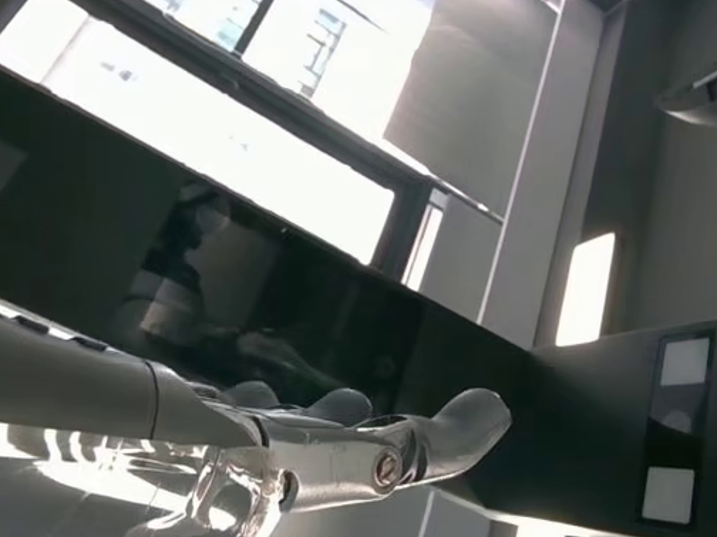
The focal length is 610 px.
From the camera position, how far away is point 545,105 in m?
3.814

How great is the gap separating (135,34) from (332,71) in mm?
1003

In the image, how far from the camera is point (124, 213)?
423mm

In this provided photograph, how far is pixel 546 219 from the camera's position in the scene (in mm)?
3669

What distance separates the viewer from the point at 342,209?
308.6cm

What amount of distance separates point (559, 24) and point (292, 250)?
408.0cm

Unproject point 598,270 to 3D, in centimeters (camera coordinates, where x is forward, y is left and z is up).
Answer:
(240.9, -92.9, -0.8)

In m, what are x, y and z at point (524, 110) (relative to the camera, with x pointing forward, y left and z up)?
(3.746, -1.006, 0.967)

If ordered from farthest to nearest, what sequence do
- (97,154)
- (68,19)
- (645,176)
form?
(645,176), (68,19), (97,154)

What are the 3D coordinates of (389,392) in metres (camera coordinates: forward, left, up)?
(0.499, -0.024, -0.101)

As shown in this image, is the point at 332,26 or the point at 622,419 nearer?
the point at 622,419

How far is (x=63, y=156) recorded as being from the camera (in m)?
0.409

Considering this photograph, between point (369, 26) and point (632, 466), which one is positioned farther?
point (369, 26)

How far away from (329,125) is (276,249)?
8.732 feet

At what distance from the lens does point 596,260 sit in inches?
95.67

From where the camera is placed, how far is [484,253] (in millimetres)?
3434

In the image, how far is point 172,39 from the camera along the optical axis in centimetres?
274.8

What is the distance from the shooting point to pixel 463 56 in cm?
360.7

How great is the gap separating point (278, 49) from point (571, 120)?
1.930 metres

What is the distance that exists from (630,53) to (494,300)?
1.869m

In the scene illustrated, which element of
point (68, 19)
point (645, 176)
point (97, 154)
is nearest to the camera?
point (97, 154)

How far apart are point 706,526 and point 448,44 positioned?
11.614ft
